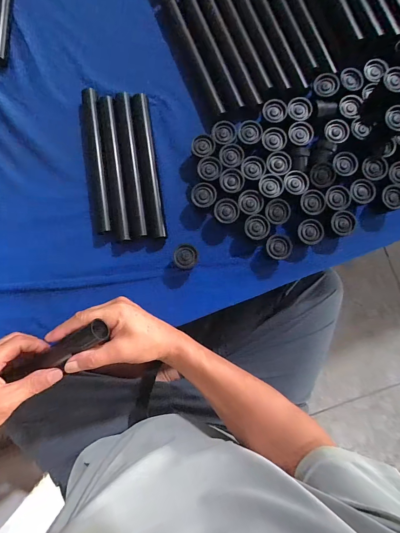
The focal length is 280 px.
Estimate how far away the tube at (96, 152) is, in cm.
41.4
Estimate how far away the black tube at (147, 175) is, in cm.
41.8
